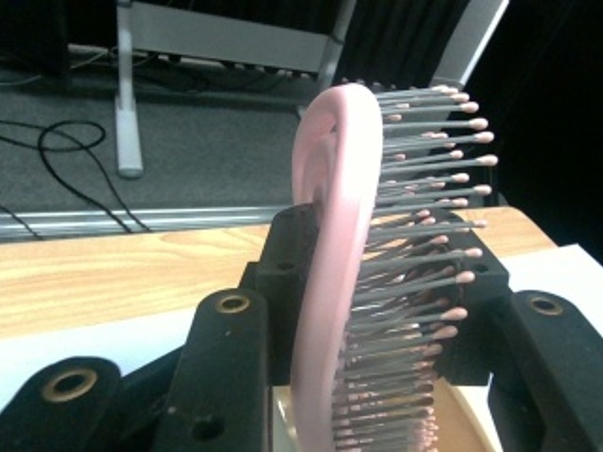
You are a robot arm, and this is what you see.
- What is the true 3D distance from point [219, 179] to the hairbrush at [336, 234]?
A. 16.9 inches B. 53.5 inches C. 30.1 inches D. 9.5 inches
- B.
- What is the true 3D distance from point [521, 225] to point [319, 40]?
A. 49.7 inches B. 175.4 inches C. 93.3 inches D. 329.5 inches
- A.
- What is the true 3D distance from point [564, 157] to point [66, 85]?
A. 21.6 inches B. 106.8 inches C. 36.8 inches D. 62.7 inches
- D.
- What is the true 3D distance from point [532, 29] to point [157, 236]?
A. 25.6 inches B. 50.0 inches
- B.
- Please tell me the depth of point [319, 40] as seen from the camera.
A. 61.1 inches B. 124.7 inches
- A.
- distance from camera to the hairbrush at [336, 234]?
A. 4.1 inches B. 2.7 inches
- B.
